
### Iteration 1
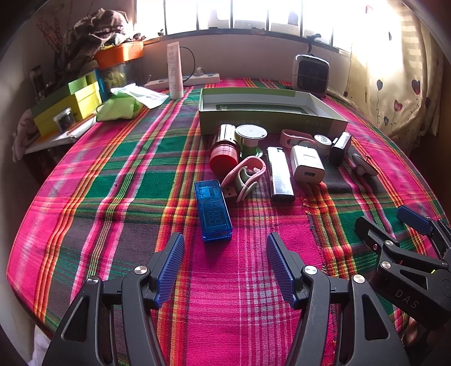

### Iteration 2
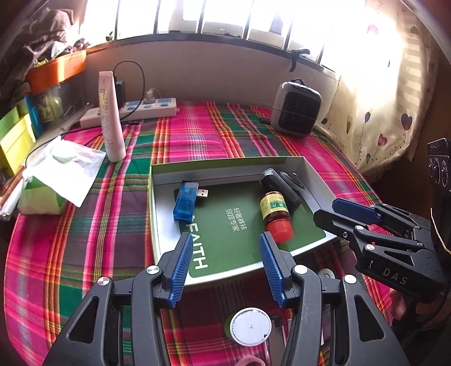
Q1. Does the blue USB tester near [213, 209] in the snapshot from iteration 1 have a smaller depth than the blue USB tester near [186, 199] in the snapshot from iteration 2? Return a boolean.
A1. True

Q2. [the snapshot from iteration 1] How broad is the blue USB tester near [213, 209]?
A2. 2.2 cm.

